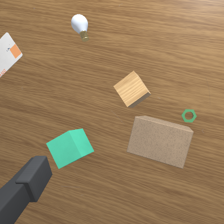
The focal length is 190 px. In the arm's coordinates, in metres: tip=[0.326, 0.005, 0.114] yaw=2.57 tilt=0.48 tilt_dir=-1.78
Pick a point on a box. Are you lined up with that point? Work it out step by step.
Box: at (160, 140)
Where the gripper would land: (158, 138)
Offset right in the picture ≈ 0.002 m
Offset up in the picture ≈ -0.002 m
Picture right, in the arm's axes = (cos(yaw), sin(yaw)) = (cos(2.57), sin(2.57)) = (-0.841, 0.541)
Picture up, in the arm's axes = (-sin(yaw), cos(yaw)) = (-0.541, -0.841)
Move = offset right · picture right + offset up · picture up = 0.002 · (-0.841, 0.541) + (-0.002) · (-0.541, -0.841) = (-0.001, 0.003) m
Goal = tip + move = (0.326, 0.005) + (-0.001, 0.003) = (0.325, 0.008) m
Length of the move = √((-0.001)² + 0.003²) = 0.003 m
Lined up (within 0.02 m)? 0.003 < 0.02, so yes
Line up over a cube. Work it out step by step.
Cube: at (132, 90)
Where the gripper would land: (158, 138)
Offset right in the picture ≈ -0.041 m
Offset up in the picture ≈ 0.063 m
Picture right, in the arm's axes = (cos(yaw), sin(yaw)) = (cos(2.57), sin(2.57)) = (-0.841, 0.541)
Picture up, in the arm's axes = (-sin(yaw), cos(yaw)) = (-0.541, -0.841)
Move = offset right · picture right + offset up · picture up = -0.041 · (-0.841, 0.541) + 0.063 · (-0.541, -0.841) = (0.000, -0.075) m
Goal = tip + move = (0.326, 0.005) + (0.000, -0.075) = (0.326, -0.070) m
Length of the move = √(0.000² + (-0.075)²) = 0.075 m
Already lined up (within 0.02 m)? 0.075 ≥ 0.02, so no
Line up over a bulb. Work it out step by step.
Bulb: at (80, 26)
Where the gripper would land: (158, 138)
Offset right in the picture ≈ -0.125 m
Offset up in the picture ≈ 0.166 m
Picture right, in the arm's axes = (cos(yaw), sin(yaw)) = (cos(2.57), sin(2.57)) = (-0.841, 0.541)
Picture up, in the arm's axes = (-sin(yaw), cos(yaw)) = (-0.541, -0.841)
Move = offset right · picture right + offset up · picture up = -0.125 · (-0.841, 0.541) + 0.166 · (-0.541, -0.841) = (0.015, -0.207) m
Goal = tip + move = (0.326, 0.005) + (0.015, -0.207) = (0.341, -0.202) m
Length of the move = √(0.015² + (-0.207)²) = 0.208 m
Already lined up (within 0.02 m)? 0.208 ≥ 0.02, so no
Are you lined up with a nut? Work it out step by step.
Nut: at (192, 118)
Where the gripper would land: (158, 138)
Offset right in the picture ≈ 0.044 m
Offset up in the picture ≈ 0.021 m
Picture right, in the arm's axes = (cos(yaw), sin(yaw)) = (cos(2.57), sin(2.57)) = (-0.841, 0.541)
Picture up, in the arm's axes = (-sin(yaw), cos(yaw)) = (-0.541, -0.841)
Move = offset right · picture right + offset up · picture up = 0.044 · (-0.841, 0.541) + 0.021 · (-0.541, -0.841) = (-0.048, 0.006) m
Goal = tip + move = (0.326, 0.005) + (-0.048, 0.006) = (0.278, 0.011) m
Length of the move = √((-0.048)² + 0.006²) = 0.048 m
Lined up (within 0.02 m)? 0.048 ≥ 0.02, so no
